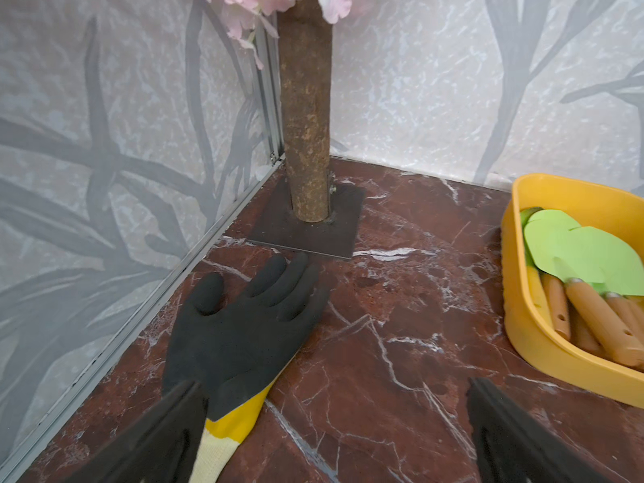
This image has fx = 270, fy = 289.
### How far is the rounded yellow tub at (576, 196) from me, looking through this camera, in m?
0.344 m.

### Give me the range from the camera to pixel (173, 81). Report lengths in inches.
13.4 in.

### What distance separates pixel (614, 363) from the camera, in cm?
19.3 cm.

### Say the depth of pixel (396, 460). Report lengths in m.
0.216 m.

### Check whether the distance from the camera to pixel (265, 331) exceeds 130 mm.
Yes.

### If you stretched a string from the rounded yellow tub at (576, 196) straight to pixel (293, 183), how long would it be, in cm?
37.4 cm.

